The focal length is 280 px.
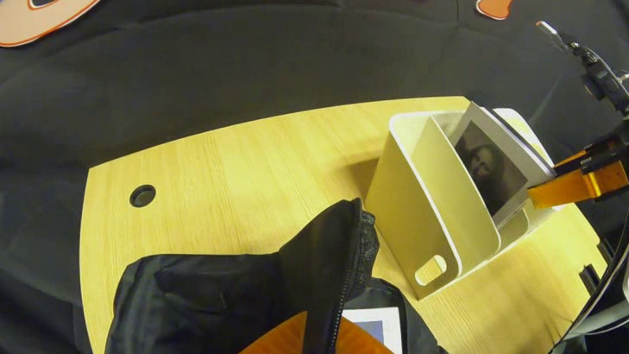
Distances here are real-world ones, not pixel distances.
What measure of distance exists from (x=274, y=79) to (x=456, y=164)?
0.385m

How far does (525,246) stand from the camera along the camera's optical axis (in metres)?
0.450

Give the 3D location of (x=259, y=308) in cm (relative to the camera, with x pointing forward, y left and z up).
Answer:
(29.9, 6.9, -18.2)

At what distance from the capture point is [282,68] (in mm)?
506

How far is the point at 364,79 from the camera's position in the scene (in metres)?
0.620

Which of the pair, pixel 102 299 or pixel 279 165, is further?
pixel 279 165

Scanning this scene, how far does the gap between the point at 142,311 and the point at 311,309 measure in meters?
0.281

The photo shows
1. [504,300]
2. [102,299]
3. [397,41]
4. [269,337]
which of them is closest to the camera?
[269,337]

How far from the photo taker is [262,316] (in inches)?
11.45

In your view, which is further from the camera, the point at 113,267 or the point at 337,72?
the point at 337,72

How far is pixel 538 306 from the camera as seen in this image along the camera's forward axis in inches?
13.75

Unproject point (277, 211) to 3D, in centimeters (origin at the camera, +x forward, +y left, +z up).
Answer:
(46.2, 6.3, -6.7)

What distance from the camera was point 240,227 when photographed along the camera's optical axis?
17.13 inches

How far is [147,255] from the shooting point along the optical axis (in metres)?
0.381

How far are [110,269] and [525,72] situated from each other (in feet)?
4.640

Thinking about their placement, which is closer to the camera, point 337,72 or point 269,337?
point 269,337

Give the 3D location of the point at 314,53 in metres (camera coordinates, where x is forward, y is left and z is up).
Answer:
(0.499, 0.000, 0.278)

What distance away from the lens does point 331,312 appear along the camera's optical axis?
109mm

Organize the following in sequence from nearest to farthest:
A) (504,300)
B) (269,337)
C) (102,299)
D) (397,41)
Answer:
1. (269,337)
2. (102,299)
3. (504,300)
4. (397,41)

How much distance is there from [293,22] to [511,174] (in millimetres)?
433

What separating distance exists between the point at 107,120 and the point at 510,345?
0.890m

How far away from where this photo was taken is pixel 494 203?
337 mm

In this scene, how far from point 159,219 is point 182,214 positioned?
47mm
